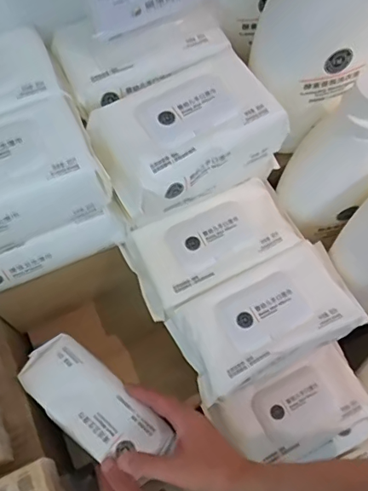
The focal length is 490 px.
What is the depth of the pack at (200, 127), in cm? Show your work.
Opposite edges: (110, 179), (278, 101)
Physical size ≈ 20.1 cm
Apparent size = √((278 − 110)² + (179 − 101)²) = 185 px
Distance from the camera = focal length × physical size ÷ apparent size = 490 × 20.1 ÷ 185 = 53.2 cm
